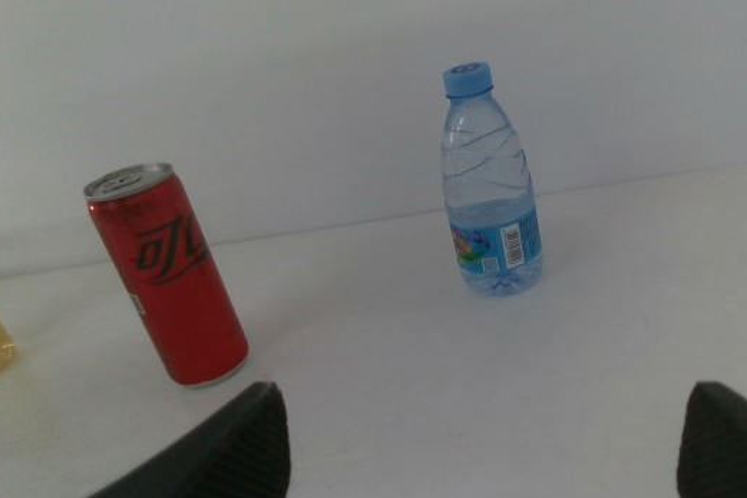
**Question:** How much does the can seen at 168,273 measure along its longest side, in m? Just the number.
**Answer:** 0.156

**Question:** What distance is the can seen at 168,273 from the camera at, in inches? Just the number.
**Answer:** 16.2

